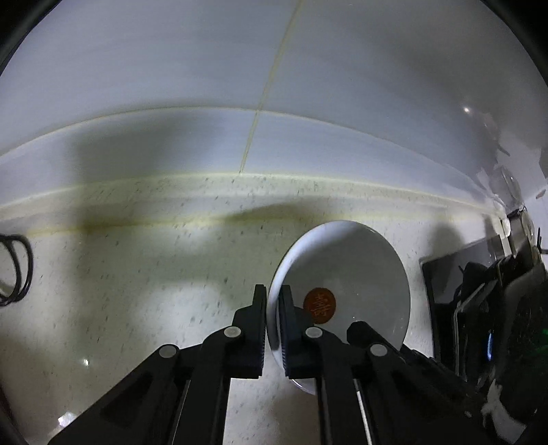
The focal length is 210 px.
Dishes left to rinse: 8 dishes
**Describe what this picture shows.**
A black gripper reaches over the rim of a tilted white bowl holding a round reddish-brown item, on a pale speckled counter in front of a glossy white wall.

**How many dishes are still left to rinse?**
There are 8 dishes left to rinse.

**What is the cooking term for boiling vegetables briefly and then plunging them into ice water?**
Blanching

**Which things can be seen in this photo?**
A white bowl with a round reddish-brown item in it, a black gripper, a speckled counter, a black object and some dark cable are in view.

**Judge whether the white bowl at (356, 274) lies more than 2 inches away from the camera. Answer yes or no.**
Yes

**How far does the white bowl at (356, 274) sit from the countertop at (137, 291), in inches?**
About 5.6 inches

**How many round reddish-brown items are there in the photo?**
There is one round reddish-brown item.

